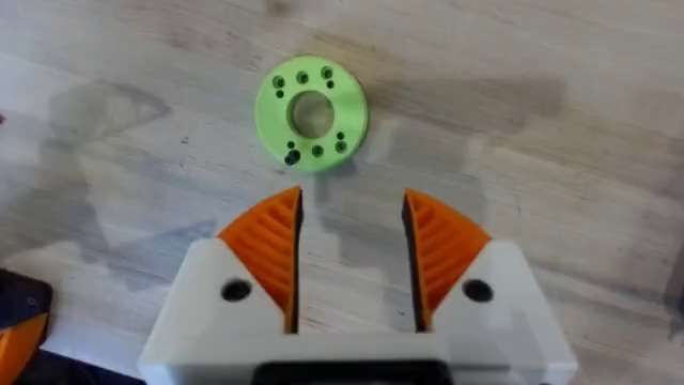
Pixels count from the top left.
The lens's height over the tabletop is 0.327m.
